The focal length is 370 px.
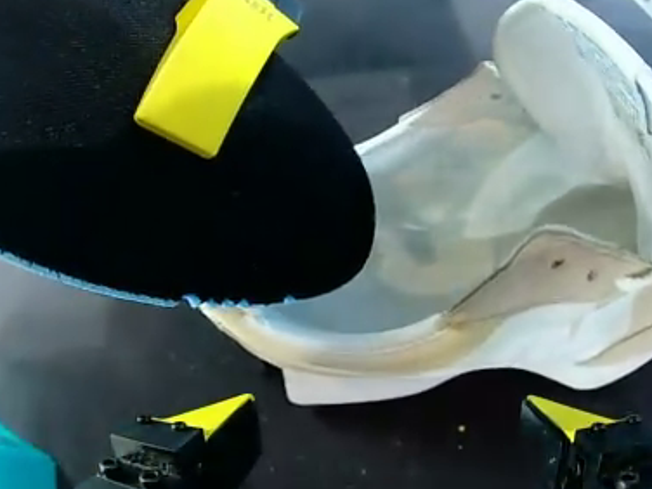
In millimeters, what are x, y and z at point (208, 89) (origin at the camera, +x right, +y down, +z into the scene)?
(-26, -33, 72)

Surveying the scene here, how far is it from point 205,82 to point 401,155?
0.272ft

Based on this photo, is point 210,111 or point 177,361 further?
point 177,361

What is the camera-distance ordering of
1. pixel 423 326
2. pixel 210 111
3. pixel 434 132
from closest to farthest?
pixel 210 111
pixel 423 326
pixel 434 132

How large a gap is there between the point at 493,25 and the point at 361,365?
14.14 inches

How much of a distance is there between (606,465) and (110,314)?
29.9cm

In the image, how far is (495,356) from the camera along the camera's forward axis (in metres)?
0.114

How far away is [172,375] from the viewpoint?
0.692 feet

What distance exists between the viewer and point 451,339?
102 mm

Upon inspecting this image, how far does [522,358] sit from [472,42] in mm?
296

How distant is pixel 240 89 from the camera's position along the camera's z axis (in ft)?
0.252

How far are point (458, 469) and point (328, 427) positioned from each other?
71 mm

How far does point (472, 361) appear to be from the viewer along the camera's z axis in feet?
0.369

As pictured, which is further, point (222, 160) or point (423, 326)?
point (423, 326)

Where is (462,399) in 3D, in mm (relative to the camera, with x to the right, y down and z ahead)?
(67, 79, 165)

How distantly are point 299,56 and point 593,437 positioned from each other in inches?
14.47

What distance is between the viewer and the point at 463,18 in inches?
12.34

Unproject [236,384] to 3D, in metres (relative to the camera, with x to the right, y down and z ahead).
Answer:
(-0.054, 0.079, 0.199)

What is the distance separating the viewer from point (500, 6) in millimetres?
317

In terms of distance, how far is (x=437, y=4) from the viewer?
335 millimetres

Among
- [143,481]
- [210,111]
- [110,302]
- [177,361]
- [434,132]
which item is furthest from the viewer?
[110,302]

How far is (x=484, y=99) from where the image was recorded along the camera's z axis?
10.7cm

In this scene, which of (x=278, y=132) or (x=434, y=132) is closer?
(x=278, y=132)
